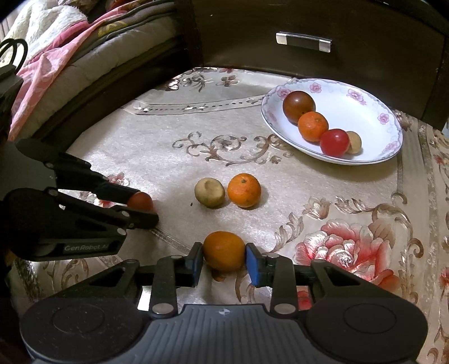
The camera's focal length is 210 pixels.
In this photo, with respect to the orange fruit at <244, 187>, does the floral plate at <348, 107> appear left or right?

right

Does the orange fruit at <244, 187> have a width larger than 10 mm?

yes

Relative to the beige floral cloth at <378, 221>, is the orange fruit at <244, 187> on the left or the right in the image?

left

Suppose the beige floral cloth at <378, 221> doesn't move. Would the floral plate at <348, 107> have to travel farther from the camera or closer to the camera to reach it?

closer

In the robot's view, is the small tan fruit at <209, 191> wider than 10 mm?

yes

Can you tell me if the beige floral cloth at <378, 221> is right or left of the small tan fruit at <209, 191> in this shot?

right

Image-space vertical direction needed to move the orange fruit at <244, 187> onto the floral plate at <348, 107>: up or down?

up

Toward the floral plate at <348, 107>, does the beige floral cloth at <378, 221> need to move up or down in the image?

up

